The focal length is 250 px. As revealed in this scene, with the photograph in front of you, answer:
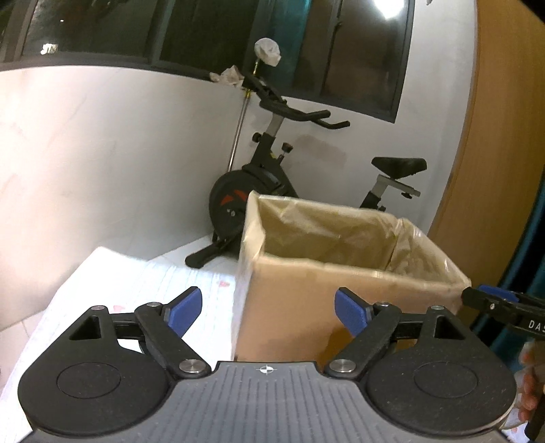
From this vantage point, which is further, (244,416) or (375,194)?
(375,194)

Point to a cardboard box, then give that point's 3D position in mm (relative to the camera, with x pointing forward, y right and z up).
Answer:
(306, 293), at (197, 28, -49)

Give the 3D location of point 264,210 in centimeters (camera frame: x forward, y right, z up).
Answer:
(35.7, -0.9, 2.9)

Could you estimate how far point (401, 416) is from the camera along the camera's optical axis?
38mm

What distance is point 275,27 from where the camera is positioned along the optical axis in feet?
4.596

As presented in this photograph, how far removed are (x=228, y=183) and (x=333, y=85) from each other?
84.4cm

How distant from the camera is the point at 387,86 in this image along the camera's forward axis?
1085 mm

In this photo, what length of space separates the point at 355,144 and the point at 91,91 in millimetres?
1236

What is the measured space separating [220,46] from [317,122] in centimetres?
78.4

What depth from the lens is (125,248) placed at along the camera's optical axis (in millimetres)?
1092

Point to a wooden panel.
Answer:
(493,153)

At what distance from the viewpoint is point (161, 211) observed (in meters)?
1.223

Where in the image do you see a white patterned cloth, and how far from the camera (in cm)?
(136, 286), 43.7 cm

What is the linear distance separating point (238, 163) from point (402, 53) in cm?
119.7

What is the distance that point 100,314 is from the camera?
0.260ft

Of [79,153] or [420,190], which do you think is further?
[420,190]

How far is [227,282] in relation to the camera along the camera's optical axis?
0.521m

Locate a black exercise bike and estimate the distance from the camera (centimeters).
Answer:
[266, 177], 119.0 centimeters

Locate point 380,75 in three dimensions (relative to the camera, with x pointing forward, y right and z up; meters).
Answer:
(1.095, 0.595, 0.845)

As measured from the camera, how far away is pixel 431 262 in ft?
1.004

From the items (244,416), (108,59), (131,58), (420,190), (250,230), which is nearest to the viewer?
(244,416)
